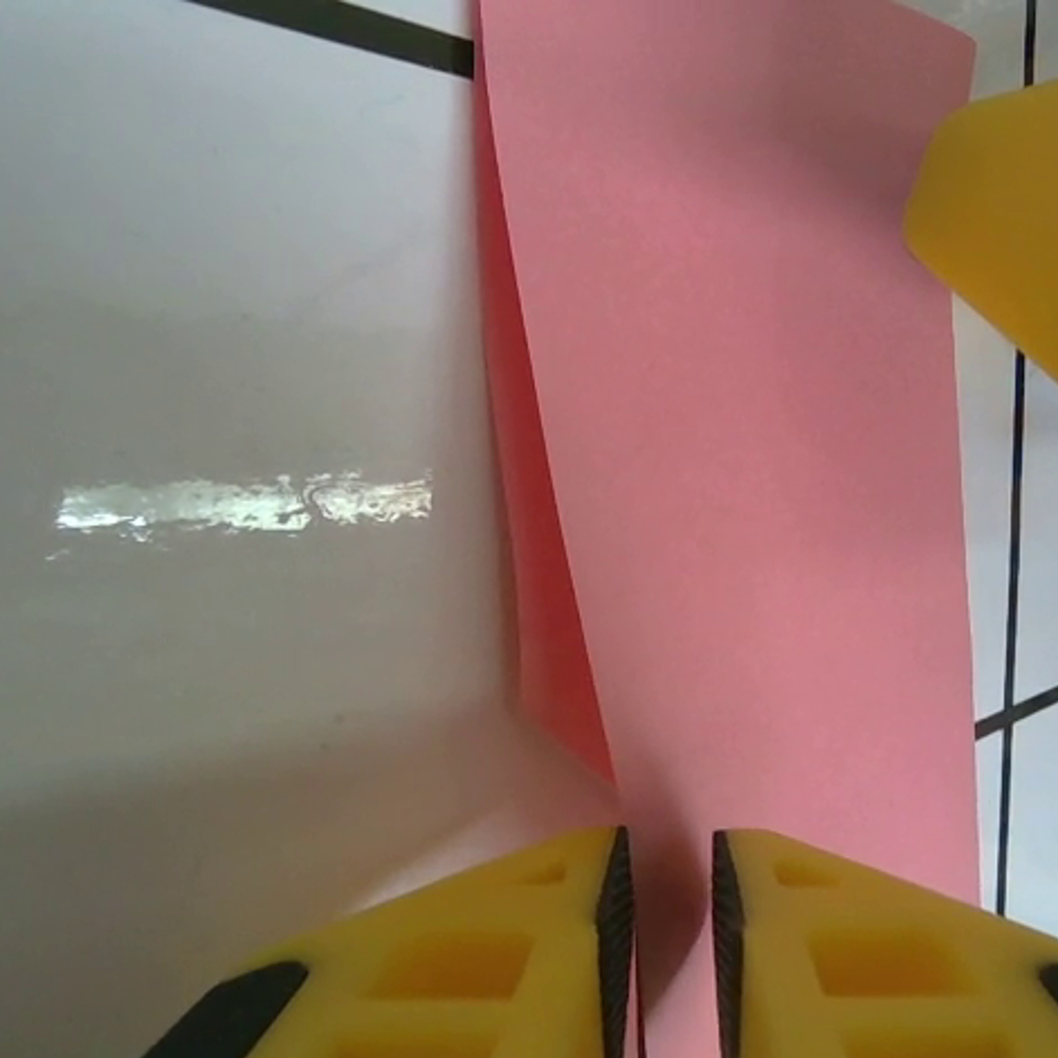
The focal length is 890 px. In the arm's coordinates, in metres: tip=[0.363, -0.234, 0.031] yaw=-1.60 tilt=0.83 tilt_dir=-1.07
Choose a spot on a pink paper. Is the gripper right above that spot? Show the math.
Pink paper: pixel (737, 331)
Spot straight below the gripper: (555, 812)
Offset right in the picture ≈ 0.025 m
Offset up in the picture ≈ 0.061 m
Picture right, in the arm's axes = (cos(yaw), sin(yaw)) = (cos(-1.60), sin(-1.60)) = (-0.029, -1.000)
Picture up, in the arm's axes = (-sin(yaw), cos(yaw)) = (1.000, -0.029)
Move = offset right · picture right + offset up · picture up = 0.025 · (-0.029, -1.000) + 0.061 · (1.000, -0.029) = (0.060, -0.027) m
Goal = tip + move = (0.363, -0.234) + (0.060, -0.027) = (0.423, -0.261) m
Length of the move = √(0.060² + (-0.027)²) = 0.066 m
Lined up (within 0.02 m)? 0.066 ≥ 0.02, so no
